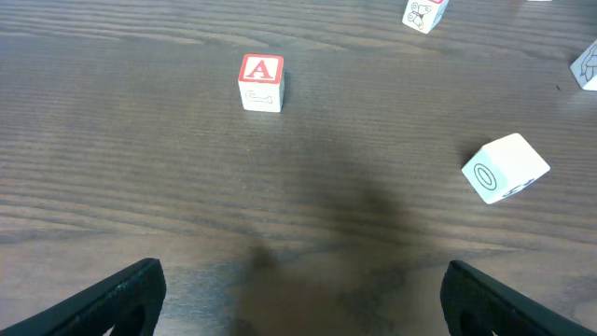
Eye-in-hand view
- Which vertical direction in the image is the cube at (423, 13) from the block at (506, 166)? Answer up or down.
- up
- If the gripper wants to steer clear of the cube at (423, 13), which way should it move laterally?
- left
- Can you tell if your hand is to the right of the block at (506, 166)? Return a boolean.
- false
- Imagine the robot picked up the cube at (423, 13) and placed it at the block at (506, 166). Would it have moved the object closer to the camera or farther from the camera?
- closer
